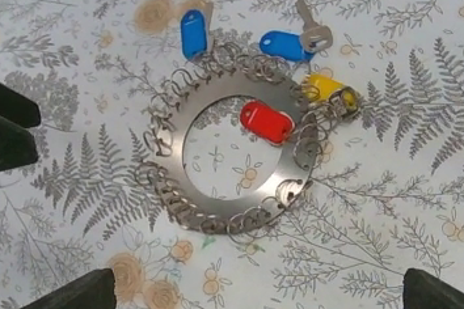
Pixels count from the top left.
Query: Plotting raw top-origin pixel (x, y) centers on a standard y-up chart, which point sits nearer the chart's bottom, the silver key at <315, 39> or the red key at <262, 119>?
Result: the silver key
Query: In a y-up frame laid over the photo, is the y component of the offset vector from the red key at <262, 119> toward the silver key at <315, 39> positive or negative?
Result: positive
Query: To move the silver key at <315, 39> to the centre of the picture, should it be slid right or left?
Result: left
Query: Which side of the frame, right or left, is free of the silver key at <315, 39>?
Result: left
